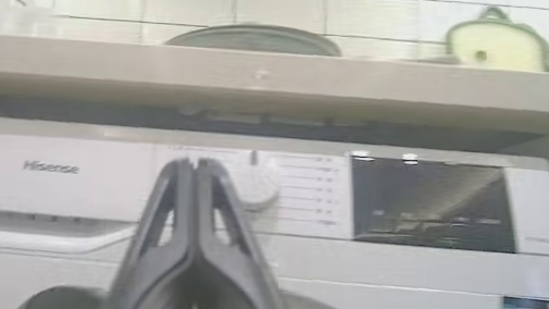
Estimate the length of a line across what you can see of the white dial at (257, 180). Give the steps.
Physical span ≈ 5.2 cm
Edge pixels: (246, 155), (268, 206)
Span in pixels = sqrt((268 - 246)^2 + (206 - 155)^2) = 56 px
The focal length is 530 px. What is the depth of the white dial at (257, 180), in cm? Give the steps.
Distance from the camera = focal length * physical span / span in pixels = 530 * 5.2 / 56 = 49.2 cm
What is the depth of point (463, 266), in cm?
49.8
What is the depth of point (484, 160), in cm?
53.3
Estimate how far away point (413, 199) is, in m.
0.518
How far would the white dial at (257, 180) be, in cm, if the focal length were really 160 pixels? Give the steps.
Distance from the camera = focal length * physical span / span in pixels = 160 * 5.2 / 56 = 14.9 cm
